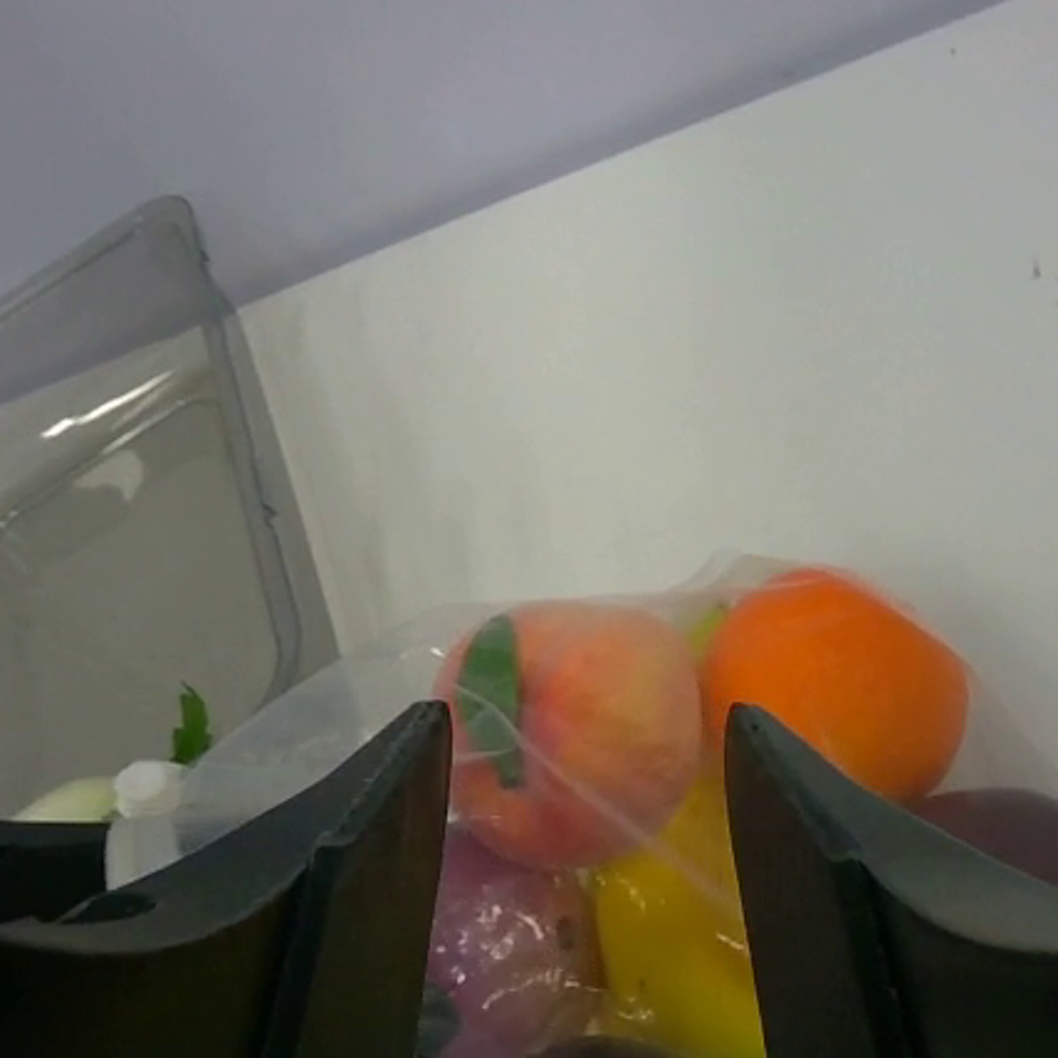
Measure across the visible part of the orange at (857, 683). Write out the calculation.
True size ≈ 7.6 cm
Edge pixels: (713, 637), (965, 718)
Size in pixels = √((965 - 713)² + (718 - 637)²) = 265 px
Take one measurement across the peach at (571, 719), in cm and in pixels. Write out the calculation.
True size ≈ 6.9 cm
Edge pixels: (560, 604), (586, 867)
Size in pixels = √((586 - 560)² + (867 - 604)²) = 264 px
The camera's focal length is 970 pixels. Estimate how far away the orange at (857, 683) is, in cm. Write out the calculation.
Distance = focal length · true size / size in pixels = 970 · 7.6 / 265 = 27.8 cm
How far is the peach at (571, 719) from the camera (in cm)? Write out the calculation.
Distance = focal length · true size / size in pixels = 970 · 6.9 / 264 = 25.4 cm
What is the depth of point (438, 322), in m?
0.569
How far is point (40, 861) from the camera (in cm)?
21.8
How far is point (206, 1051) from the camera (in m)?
0.058
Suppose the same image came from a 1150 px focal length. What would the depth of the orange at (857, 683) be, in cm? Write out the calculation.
Distance = focal length · true size / size in pixels = 1150 · 7.6 / 265 = 33.0 cm
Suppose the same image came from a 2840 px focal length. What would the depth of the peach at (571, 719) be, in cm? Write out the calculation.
Distance = focal length · true size / size in pixels = 2840 · 6.9 / 264 = 74.2 cm
